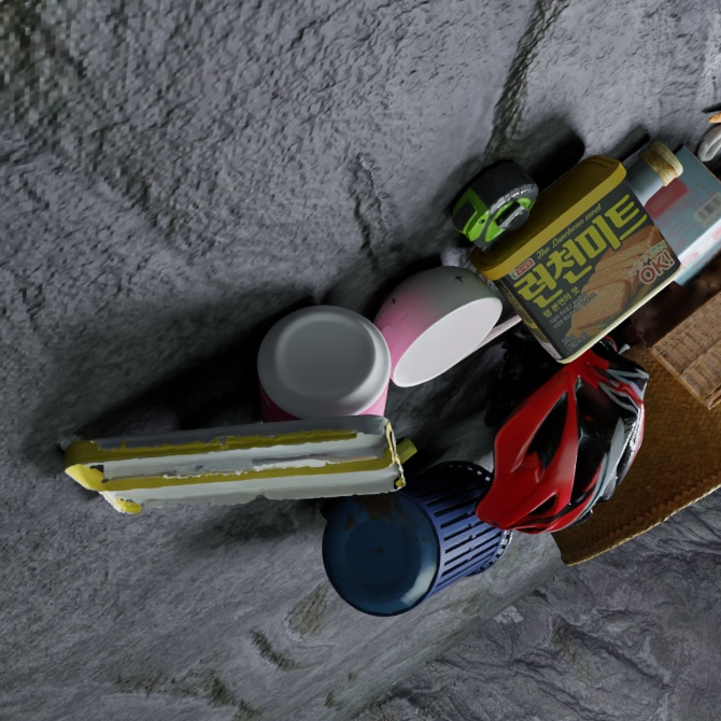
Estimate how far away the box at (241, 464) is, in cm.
66.9
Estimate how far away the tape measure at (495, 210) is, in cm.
70.8
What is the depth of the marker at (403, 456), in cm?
105.6
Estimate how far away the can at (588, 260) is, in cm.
76.5
